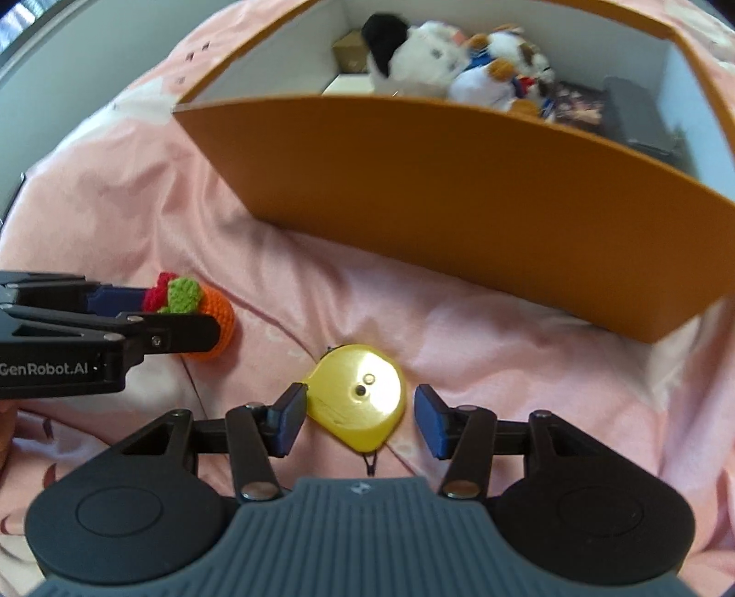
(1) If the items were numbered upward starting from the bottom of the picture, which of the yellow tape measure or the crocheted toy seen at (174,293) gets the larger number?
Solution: The crocheted toy
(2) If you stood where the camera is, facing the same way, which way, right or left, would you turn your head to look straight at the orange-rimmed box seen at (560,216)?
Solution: Right
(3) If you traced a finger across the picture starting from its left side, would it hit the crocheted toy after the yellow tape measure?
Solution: No
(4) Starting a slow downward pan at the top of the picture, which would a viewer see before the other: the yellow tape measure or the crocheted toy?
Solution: The crocheted toy
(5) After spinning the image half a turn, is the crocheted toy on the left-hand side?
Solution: No
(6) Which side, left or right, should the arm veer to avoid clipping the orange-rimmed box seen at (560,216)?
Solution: Left
